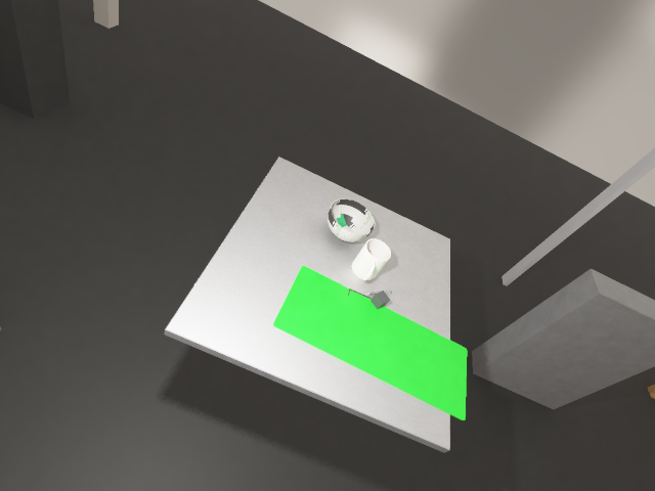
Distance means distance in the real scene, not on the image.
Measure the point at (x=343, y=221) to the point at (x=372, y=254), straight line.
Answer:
about 165 millimeters
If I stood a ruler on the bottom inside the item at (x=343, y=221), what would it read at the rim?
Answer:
about 72 millimeters
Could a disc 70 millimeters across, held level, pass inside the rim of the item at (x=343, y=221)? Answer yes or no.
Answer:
yes
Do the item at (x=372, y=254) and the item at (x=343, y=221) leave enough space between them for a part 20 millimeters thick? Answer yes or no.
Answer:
yes
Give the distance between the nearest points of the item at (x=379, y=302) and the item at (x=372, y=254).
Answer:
about 46 millimeters
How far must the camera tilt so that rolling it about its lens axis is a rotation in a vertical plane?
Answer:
about 44 degrees
